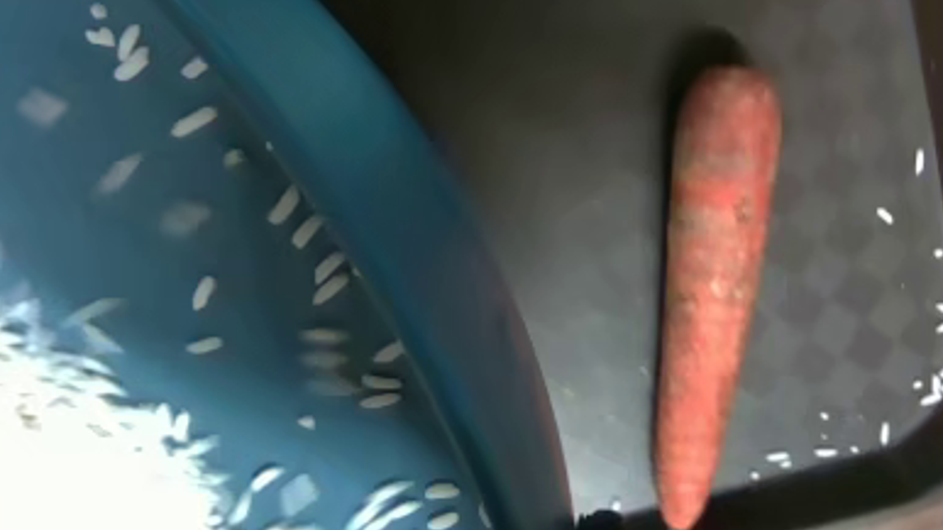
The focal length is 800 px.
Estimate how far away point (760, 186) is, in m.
0.20
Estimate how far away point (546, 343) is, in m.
0.23
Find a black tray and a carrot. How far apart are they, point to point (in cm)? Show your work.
Black tray: pixel (536, 45), depth ≈ 21.5 cm
Carrot: pixel (731, 120), depth ≈ 19.7 cm
Gap in the image plane ≈ 5.4 cm
Depth gap = 21.5 - 19.7 = 1.8 cm
Straight-line distance = √(gap in the image plane² + depth gap²) = √(5.4² + 1.8²) = 5.7 cm
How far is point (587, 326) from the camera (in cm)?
22.7
